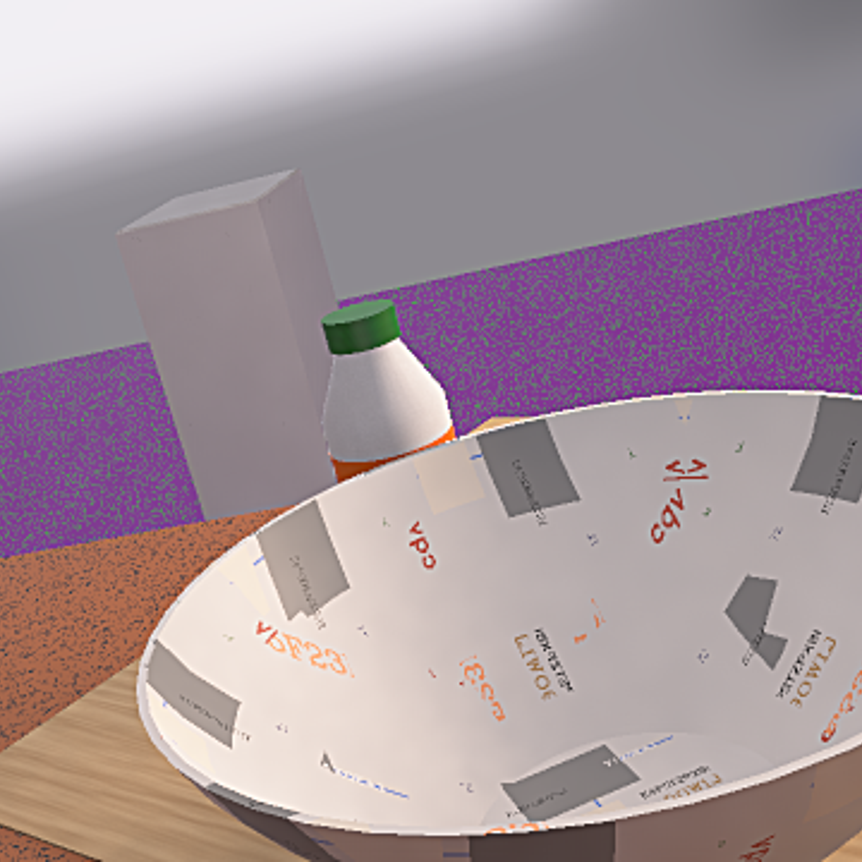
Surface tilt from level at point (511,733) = 44 deg
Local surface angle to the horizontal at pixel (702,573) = 49 deg
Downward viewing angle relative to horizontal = 18 deg
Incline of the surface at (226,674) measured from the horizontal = 57 deg
